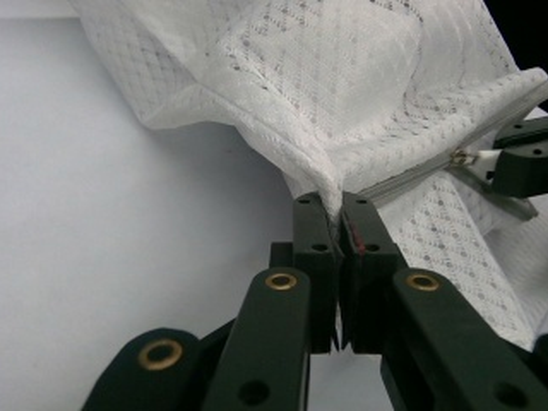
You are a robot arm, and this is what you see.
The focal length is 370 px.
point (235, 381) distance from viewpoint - 1.9 inches
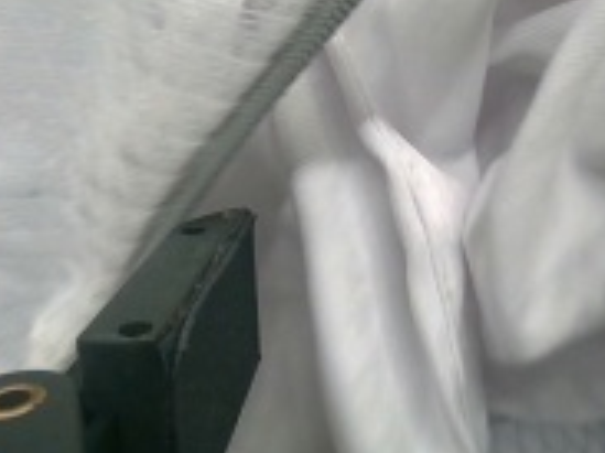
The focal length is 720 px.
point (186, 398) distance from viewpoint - 3.0 inches
